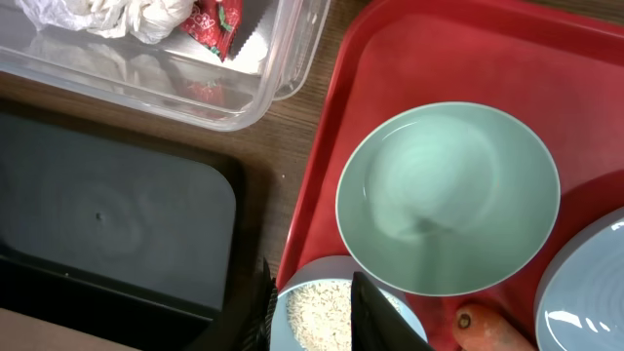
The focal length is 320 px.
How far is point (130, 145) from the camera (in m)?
0.25
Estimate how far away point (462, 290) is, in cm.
19.8
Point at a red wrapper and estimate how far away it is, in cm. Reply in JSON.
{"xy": [211, 24], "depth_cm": 19.4}
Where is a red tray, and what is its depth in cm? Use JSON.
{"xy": [521, 58], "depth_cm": 18.9}
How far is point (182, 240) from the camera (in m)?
0.27
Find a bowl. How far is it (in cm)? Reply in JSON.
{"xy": [447, 198], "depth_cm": 22.4}
